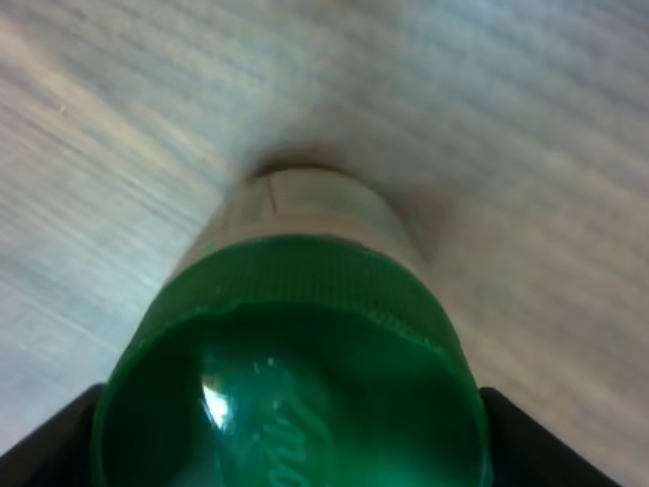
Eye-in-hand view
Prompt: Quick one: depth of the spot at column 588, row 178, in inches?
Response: about 5.9 inches

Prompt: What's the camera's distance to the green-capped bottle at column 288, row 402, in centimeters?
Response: about 7.4 centimeters

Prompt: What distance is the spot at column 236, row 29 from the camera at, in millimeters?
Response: about 138 millimeters

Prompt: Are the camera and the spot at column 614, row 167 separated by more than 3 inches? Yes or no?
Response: yes

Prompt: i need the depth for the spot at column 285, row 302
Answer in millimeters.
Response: about 69 millimeters

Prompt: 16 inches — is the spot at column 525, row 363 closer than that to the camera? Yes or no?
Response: yes

